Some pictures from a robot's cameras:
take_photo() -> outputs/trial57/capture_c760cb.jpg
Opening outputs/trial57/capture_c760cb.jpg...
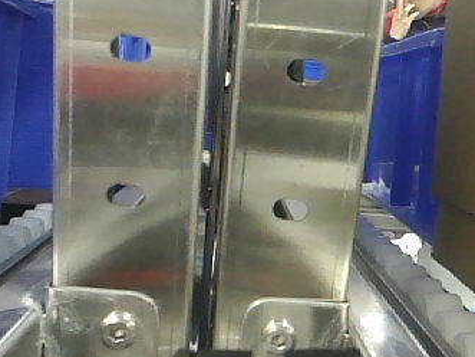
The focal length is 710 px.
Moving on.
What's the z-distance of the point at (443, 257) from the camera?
51.4 centimeters.

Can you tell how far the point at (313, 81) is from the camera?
22.9 centimeters.

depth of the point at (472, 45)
45.8 centimeters.

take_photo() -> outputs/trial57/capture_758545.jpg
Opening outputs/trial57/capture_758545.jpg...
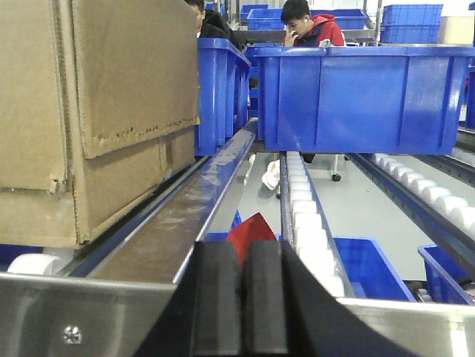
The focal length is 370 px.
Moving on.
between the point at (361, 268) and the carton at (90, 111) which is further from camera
The point at (361, 268).

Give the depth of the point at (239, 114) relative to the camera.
83.4 centimeters.

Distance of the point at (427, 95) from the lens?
60.0 centimeters.

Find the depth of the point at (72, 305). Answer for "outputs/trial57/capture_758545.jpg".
17.7 centimeters.

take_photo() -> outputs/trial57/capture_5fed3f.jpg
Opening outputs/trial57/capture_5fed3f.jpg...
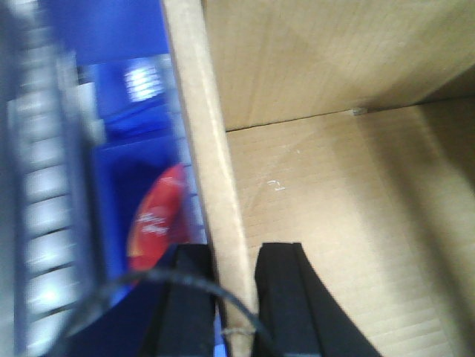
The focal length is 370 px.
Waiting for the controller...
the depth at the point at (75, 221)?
36.5 centimeters.

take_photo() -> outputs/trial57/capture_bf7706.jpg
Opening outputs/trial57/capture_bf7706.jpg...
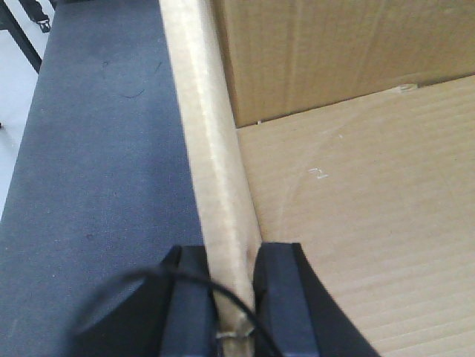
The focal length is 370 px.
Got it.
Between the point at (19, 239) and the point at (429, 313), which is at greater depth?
The point at (19, 239).

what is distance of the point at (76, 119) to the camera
63.2 centimeters.

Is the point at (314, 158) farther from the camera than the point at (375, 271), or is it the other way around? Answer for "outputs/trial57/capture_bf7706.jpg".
The point at (314, 158).

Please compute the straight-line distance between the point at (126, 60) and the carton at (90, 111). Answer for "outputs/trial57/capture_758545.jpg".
6.8 centimeters.

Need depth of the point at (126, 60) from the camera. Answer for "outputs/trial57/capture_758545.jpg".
28.9 centimeters.

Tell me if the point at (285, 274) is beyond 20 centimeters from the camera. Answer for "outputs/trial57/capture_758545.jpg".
No.

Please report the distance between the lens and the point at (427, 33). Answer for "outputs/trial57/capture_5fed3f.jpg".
26.2 centimeters.

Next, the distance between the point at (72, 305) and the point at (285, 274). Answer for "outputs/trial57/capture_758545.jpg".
13.1 centimeters.

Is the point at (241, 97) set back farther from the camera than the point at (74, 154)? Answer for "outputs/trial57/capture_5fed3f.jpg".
No.

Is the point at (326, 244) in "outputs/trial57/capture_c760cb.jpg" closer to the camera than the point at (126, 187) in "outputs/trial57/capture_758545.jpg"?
Yes.

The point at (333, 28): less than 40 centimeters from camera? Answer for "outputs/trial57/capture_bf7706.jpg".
Yes.

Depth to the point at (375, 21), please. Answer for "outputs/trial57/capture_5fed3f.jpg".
23.8 centimeters.

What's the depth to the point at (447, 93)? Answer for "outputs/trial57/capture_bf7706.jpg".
33.0 centimeters.

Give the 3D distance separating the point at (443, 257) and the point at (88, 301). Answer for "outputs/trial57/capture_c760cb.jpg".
33.8 centimeters.

